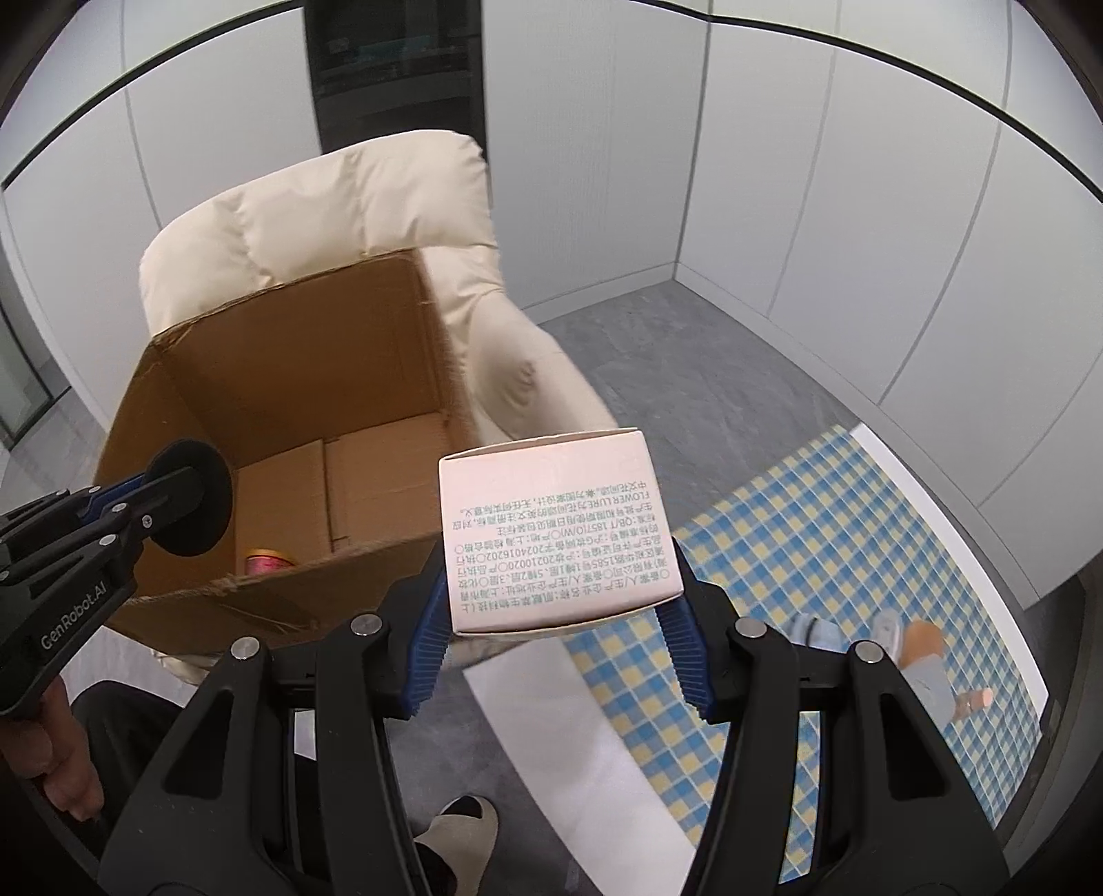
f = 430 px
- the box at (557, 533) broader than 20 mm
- Yes
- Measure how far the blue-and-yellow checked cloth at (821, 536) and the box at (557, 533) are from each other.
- Approx. 384 mm
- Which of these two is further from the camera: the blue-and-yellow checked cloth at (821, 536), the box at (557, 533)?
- The blue-and-yellow checked cloth
